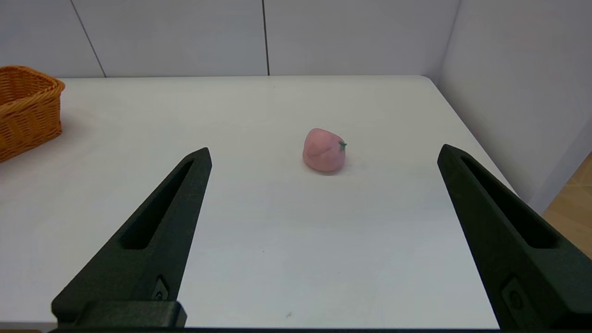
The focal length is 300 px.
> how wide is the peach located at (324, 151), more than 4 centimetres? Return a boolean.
True
